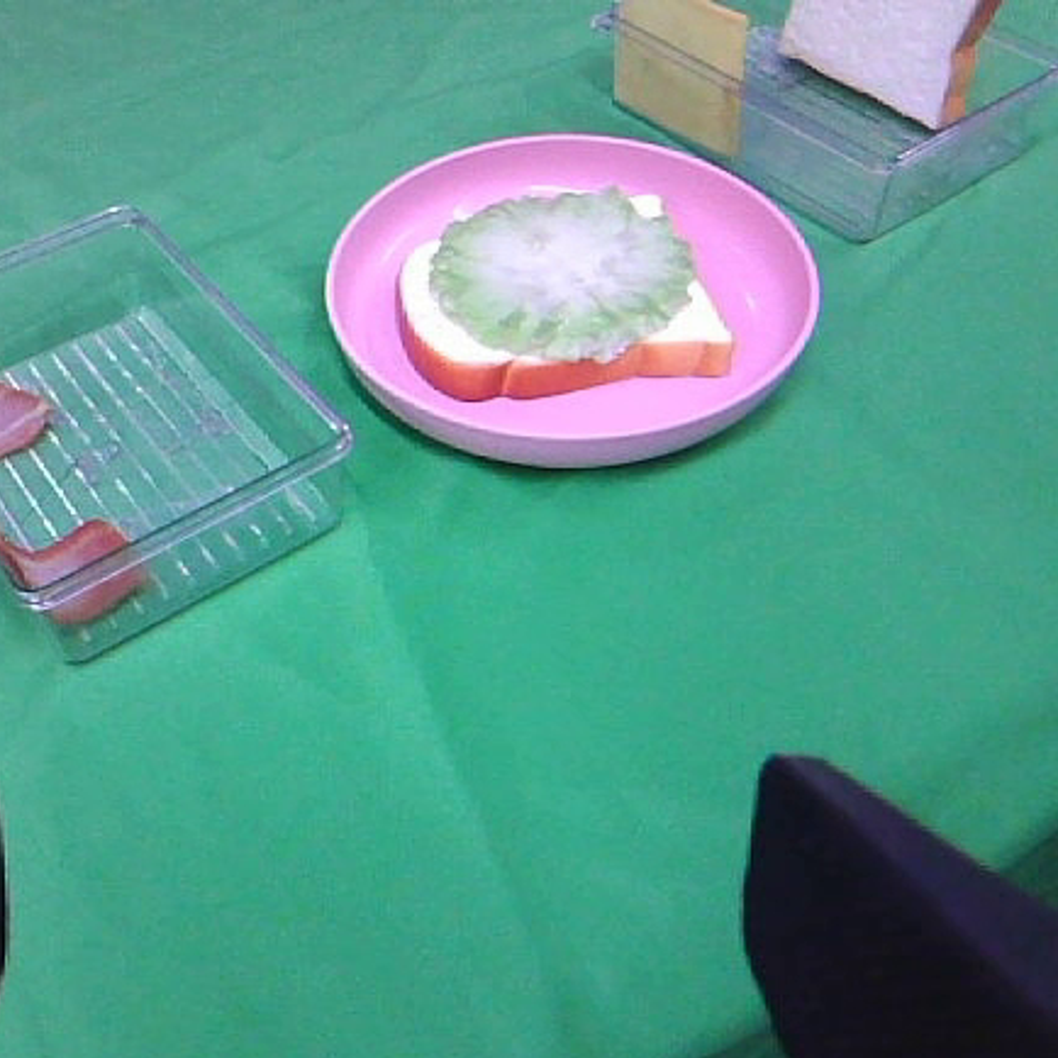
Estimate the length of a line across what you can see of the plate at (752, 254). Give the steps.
Physical span ≈ 20.7 cm
Edge pixels: (327, 301), (817, 301)
Span in the image = 817 - 327 = 490 px
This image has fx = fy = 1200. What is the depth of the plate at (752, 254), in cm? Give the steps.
Depth = focal length * physical span / span in the image = 1200 * 20.7 / 490 = 50.7 cm
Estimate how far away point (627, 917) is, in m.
0.370
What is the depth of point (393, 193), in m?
0.571
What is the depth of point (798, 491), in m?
0.476
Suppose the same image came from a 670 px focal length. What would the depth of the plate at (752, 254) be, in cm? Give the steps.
Depth = focal length * physical span / span in the image = 670 * 20.7 / 490 = 28.3 cm
